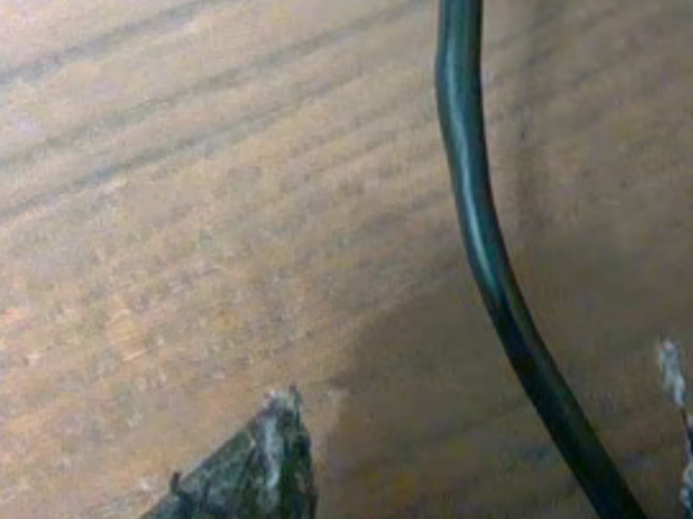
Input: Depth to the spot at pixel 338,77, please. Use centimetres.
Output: ~13.4 centimetres
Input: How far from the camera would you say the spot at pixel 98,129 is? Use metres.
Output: ~0.149 metres
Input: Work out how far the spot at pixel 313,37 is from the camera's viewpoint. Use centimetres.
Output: ~13.9 centimetres
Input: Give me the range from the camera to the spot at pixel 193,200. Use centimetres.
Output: ~13.7 centimetres
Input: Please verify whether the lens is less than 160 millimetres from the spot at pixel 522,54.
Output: yes
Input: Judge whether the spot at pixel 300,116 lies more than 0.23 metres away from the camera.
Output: no
